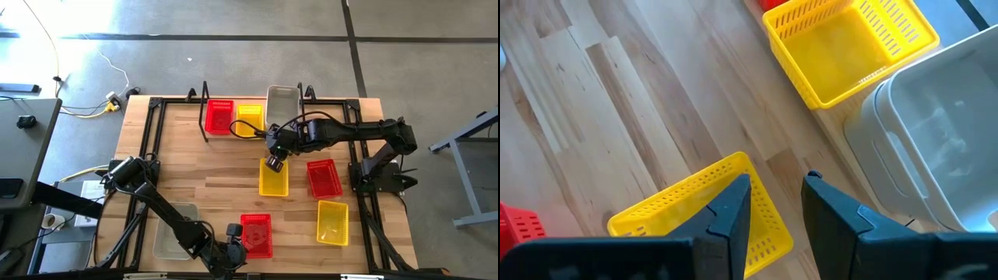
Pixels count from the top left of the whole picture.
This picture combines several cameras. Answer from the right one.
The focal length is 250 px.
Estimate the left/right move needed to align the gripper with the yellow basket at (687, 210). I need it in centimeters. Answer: 9.0 centimeters to the left, approximately.
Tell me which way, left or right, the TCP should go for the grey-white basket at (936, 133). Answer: From what I can see, right.
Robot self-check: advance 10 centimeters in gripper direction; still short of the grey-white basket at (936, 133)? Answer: Yes.
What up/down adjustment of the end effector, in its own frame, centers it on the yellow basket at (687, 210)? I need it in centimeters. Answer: Shift 12.9 centimeters down to line up.
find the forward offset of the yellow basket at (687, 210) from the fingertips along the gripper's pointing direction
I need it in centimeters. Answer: Something like 16.0 centimeters.
